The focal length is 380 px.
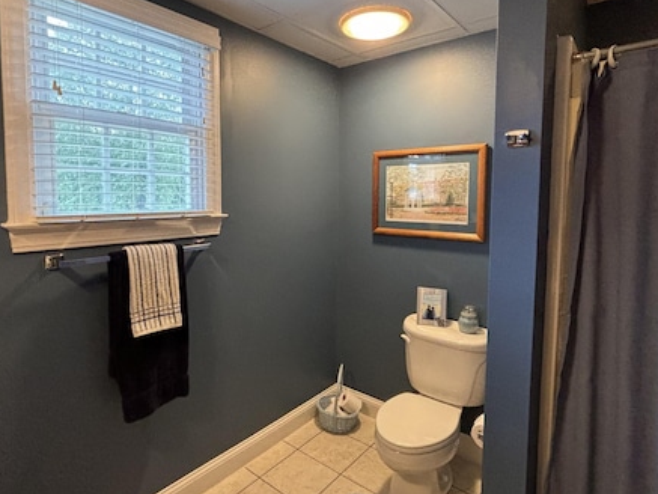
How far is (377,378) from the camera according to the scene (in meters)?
2.55

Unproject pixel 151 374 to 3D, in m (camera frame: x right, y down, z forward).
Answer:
(-0.73, 0.51, 1.56)

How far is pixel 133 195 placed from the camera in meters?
1.52

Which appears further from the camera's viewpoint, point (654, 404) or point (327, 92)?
point (327, 92)

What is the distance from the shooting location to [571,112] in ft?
3.83

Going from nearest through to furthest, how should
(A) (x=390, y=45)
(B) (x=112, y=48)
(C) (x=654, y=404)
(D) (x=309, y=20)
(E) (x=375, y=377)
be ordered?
(C) (x=654, y=404) < (B) (x=112, y=48) < (D) (x=309, y=20) < (A) (x=390, y=45) < (E) (x=375, y=377)

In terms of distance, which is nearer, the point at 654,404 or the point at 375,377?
the point at 654,404

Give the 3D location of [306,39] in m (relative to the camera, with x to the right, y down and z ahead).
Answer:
(-0.13, -1.15, 2.03)

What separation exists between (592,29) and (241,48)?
164 centimetres

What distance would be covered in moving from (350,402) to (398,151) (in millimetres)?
1605

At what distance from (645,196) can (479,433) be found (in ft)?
4.10

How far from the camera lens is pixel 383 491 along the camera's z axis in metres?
2.00

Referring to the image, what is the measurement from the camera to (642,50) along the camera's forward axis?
1.08 m

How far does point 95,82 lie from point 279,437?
6.81 feet

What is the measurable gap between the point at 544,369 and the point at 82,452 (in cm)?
168

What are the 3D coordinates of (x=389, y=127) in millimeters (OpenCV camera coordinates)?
(353, -736, 2312)

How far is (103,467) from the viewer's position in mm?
1542

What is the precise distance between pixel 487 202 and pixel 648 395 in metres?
1.11

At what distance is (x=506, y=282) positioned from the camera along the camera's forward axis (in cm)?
117

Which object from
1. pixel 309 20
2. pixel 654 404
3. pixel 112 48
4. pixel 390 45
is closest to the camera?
pixel 654 404

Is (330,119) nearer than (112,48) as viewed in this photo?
No

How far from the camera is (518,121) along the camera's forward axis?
1115mm

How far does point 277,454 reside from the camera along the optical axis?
224 cm
